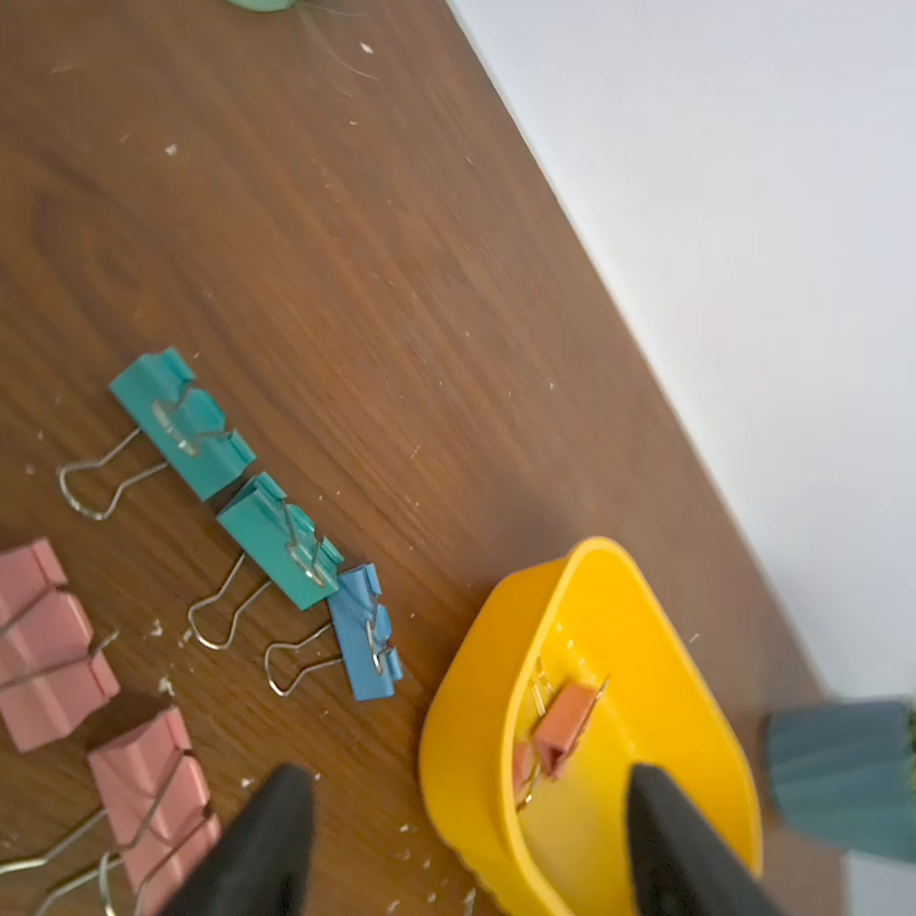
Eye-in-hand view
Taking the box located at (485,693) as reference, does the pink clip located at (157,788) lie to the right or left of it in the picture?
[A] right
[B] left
[B]
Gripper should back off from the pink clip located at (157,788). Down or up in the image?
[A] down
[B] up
[B]
